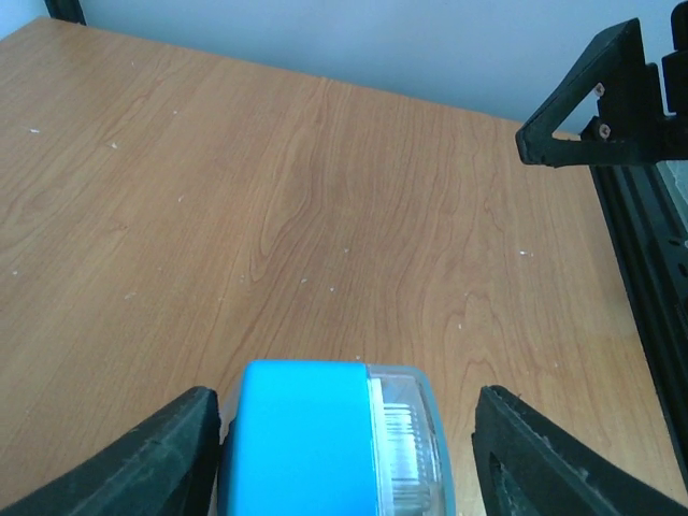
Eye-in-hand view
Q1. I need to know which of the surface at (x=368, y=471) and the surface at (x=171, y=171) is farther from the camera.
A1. the surface at (x=171, y=171)

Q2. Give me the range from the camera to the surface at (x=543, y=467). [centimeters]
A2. 6.3 centimetres

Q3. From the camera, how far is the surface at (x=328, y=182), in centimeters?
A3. 40.8 centimetres

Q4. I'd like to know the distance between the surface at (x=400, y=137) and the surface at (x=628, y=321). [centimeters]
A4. 28.4 centimetres

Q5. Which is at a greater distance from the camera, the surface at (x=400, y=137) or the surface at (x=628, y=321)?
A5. the surface at (x=400, y=137)

